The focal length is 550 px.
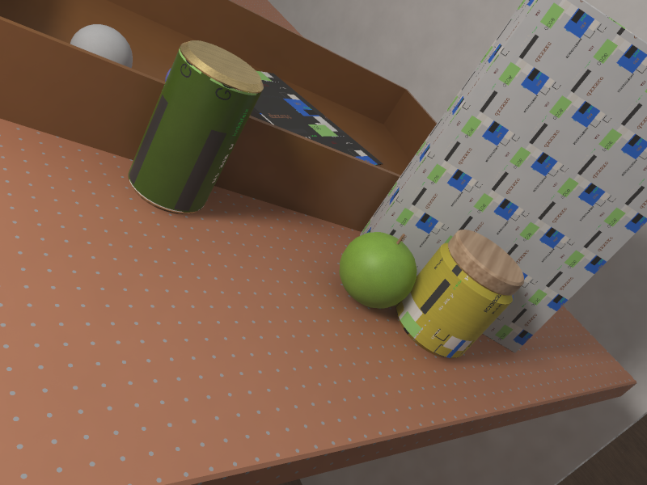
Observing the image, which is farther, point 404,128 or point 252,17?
point 404,128

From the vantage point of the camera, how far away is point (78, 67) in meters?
0.413

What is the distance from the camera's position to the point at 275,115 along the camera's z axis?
27.68 inches

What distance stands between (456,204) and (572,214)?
100 mm

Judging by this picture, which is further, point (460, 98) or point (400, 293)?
point (460, 98)

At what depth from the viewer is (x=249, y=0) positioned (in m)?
1.238

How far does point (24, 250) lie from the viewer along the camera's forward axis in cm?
33.2

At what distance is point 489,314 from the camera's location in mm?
449

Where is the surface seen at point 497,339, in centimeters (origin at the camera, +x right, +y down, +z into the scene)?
(17.6, 9.7, 55.4)

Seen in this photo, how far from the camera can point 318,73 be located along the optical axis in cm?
89.1

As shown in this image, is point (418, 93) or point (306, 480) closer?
point (418, 93)

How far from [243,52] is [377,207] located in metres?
0.403

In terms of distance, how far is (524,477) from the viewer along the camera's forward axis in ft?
3.115

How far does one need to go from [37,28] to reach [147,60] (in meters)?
0.122

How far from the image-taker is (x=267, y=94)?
75.1 centimetres

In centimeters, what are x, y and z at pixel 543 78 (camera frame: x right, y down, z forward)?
(17.7, -13.1, 44.0)
